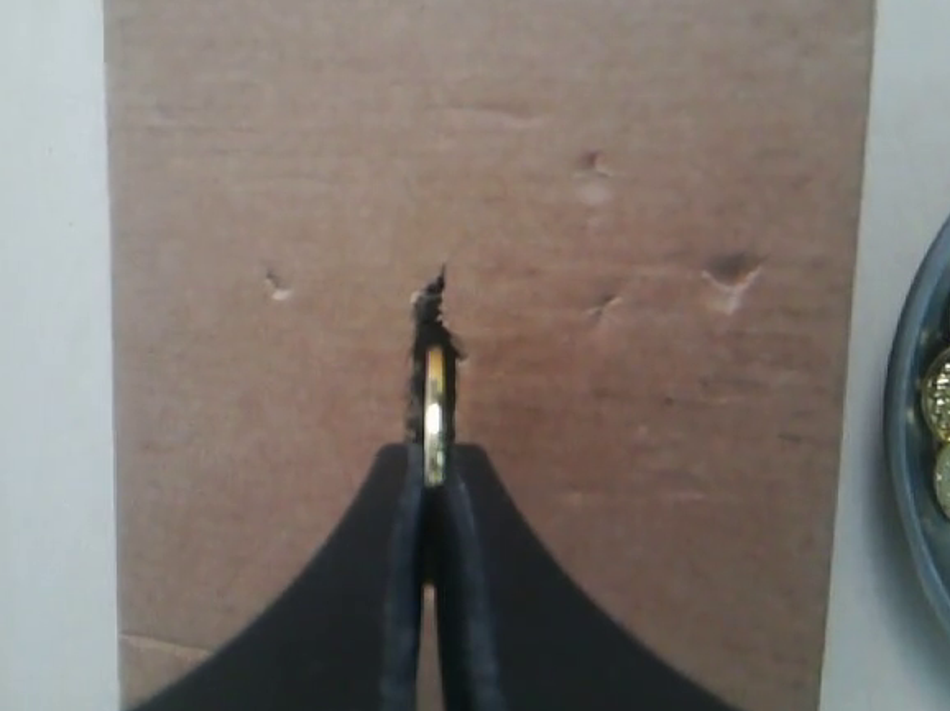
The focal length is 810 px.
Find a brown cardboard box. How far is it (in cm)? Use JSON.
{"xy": [610, 123], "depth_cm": 13.0}
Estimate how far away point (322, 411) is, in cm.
15.0
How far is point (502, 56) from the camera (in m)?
0.134
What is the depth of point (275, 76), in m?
0.147
